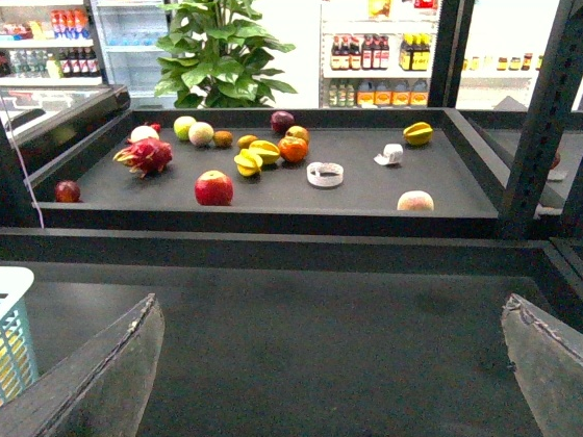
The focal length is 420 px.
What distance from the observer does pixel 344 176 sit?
1197 millimetres

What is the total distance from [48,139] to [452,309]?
115.5 cm

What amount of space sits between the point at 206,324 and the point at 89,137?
91.0 cm

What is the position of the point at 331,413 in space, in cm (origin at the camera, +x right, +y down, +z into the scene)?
(5.6, 27.4, 58.4)

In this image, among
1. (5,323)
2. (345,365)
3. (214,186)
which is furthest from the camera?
(214,186)

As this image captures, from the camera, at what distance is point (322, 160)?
128.8 centimetres

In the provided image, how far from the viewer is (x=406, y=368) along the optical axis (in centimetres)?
64.2

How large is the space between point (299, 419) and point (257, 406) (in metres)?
0.063

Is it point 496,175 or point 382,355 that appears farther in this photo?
point 496,175

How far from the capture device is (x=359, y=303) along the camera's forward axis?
0.763 metres

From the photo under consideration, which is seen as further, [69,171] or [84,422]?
[69,171]

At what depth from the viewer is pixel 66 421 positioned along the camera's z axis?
2.54 inches

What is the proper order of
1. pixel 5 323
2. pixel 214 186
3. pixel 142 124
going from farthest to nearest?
pixel 142 124
pixel 214 186
pixel 5 323

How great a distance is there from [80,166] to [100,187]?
132mm

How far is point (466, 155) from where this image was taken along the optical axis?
1240 millimetres

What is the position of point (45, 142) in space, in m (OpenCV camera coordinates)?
(-0.705, -0.220, 1.172)

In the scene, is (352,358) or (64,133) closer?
(352,358)

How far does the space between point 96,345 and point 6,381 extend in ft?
1.782

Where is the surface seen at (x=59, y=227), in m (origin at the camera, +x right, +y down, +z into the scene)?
(-0.534, 0.020, 0.947)

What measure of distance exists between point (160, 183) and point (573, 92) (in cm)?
97.8

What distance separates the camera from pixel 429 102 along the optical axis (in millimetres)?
2005

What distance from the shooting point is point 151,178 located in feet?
3.957

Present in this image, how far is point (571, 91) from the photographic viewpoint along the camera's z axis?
668 mm
